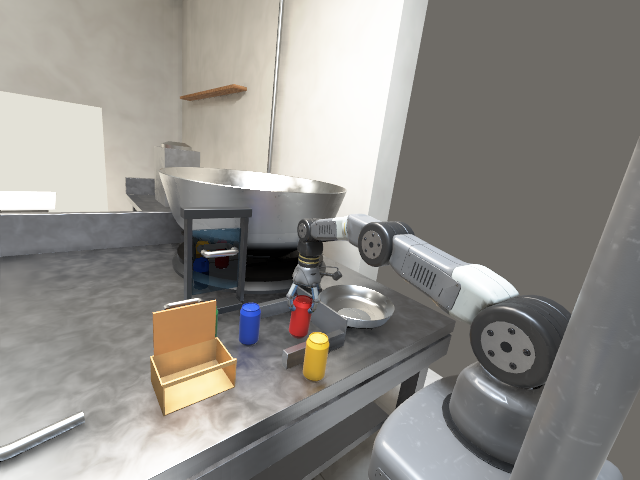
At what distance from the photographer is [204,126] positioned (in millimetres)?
3712

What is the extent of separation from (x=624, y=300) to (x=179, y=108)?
5.041 metres

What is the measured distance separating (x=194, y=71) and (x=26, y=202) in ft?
7.964

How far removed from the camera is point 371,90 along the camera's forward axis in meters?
1.704

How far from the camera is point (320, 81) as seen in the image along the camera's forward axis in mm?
2026

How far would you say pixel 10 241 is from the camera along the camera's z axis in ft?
4.174

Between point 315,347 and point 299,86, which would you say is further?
point 299,86

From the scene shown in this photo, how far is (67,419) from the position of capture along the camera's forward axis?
0.578m

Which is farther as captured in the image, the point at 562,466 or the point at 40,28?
the point at 40,28

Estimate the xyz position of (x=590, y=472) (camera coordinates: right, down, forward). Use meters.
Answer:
(0.218, 0.188, 0.243)

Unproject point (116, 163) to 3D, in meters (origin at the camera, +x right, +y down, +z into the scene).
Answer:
(-2.721, -1.023, 4.021)

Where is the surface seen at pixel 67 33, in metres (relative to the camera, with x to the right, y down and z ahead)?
(-2.855, -2.335, 3.400)

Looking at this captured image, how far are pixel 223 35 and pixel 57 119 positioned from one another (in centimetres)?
225.1

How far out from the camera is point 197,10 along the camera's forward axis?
360.2 cm

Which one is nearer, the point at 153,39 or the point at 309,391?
the point at 309,391

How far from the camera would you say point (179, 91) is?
13.932 ft

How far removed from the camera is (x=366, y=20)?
66.67 inches

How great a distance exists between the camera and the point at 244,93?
9.376 ft

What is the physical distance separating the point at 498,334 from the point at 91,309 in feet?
3.754

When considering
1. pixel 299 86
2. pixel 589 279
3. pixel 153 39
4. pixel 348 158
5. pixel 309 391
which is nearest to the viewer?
pixel 589 279

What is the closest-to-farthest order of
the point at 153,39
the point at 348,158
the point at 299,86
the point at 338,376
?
the point at 338,376 → the point at 348,158 → the point at 299,86 → the point at 153,39

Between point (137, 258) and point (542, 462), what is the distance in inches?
62.20

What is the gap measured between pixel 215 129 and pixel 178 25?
6.023ft
